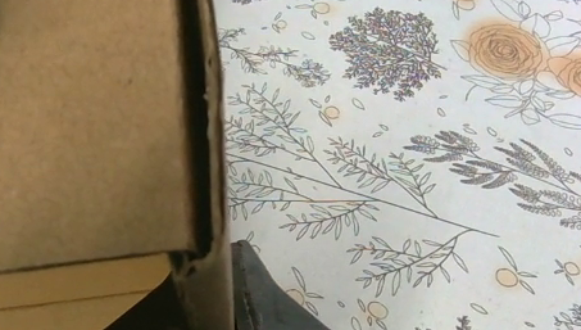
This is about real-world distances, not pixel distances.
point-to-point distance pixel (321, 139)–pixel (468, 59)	9.3 centimetres
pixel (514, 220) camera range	25.3 centimetres
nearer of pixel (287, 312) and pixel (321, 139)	pixel (287, 312)
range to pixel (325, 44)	30.2 centimetres
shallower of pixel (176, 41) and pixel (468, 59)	pixel (176, 41)
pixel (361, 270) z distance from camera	23.6 centimetres
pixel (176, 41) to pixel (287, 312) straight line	5.1 centimetres
